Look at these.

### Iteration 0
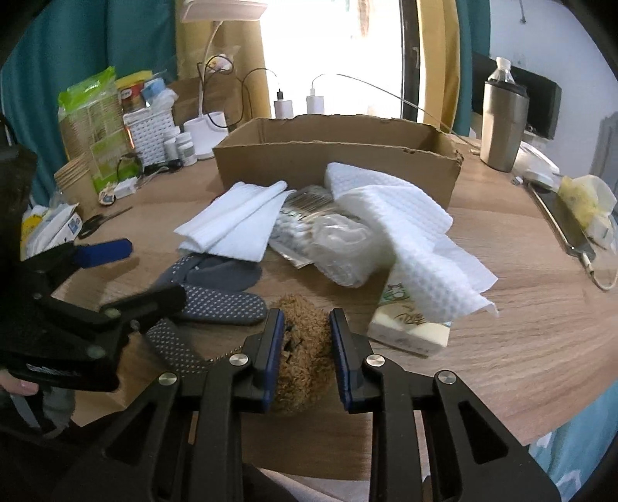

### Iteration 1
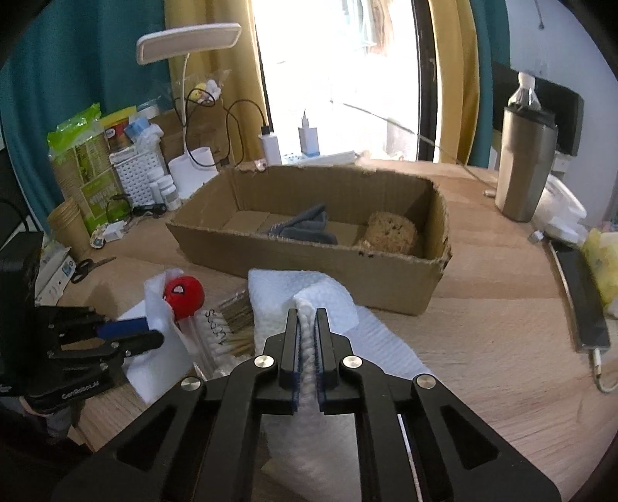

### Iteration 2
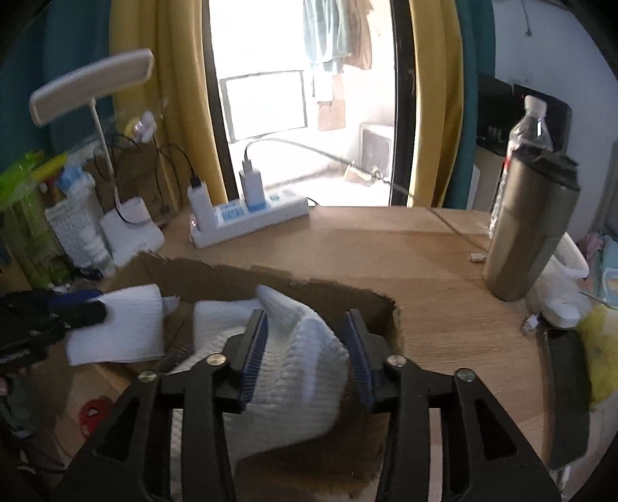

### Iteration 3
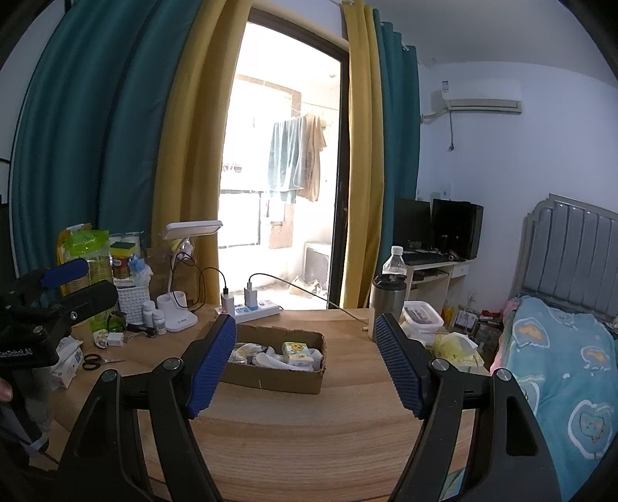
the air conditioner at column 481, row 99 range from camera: 133.8 centimetres.
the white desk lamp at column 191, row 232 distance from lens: 47.9 centimetres.
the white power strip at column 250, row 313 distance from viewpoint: 64.9 centimetres.
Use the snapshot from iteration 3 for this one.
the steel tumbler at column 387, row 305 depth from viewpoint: 52.5 centimetres.
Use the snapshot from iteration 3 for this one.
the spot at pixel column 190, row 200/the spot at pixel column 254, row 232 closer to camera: The spot at pixel column 190, row 200.
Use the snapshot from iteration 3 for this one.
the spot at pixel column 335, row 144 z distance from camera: 144.7 centimetres.
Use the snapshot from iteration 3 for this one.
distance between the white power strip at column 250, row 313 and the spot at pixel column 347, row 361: 30.8 centimetres.
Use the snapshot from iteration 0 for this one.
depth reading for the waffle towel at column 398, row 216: 12.6 centimetres.
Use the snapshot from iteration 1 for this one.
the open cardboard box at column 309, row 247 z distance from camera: 15.6 centimetres.
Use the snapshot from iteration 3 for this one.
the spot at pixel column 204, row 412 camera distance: 31.3 centimetres.
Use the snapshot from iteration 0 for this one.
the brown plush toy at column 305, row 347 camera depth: 10.1 centimetres.
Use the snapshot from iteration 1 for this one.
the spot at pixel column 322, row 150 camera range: 43.4 centimetres.
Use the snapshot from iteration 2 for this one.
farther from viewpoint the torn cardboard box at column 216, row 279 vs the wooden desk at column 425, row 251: The wooden desk.
